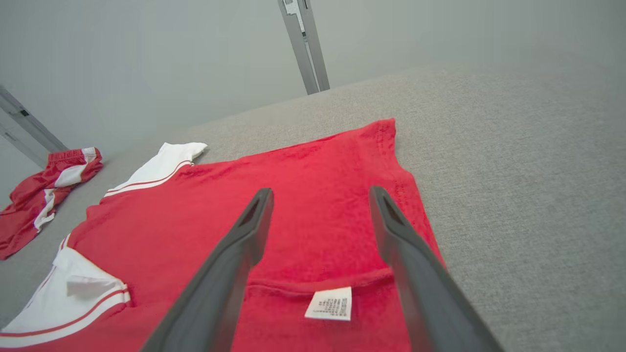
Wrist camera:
- What's the range from the camera to the surface at (576, 15), in centimetres?
- 57.8 cm
- What's the range from the camera to the surface at (91, 137), in centimetres?
- 87.5 cm
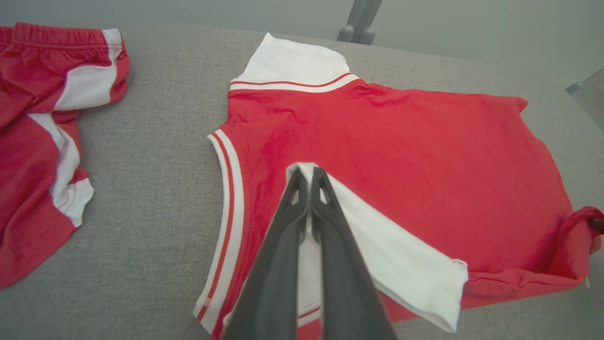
- What's the range from the camera to the surface at (96, 141), in centimetres?
- 19.7 cm
- What's the range from the camera to the surface at (410, 259), in centimetres?
- 13.5 cm
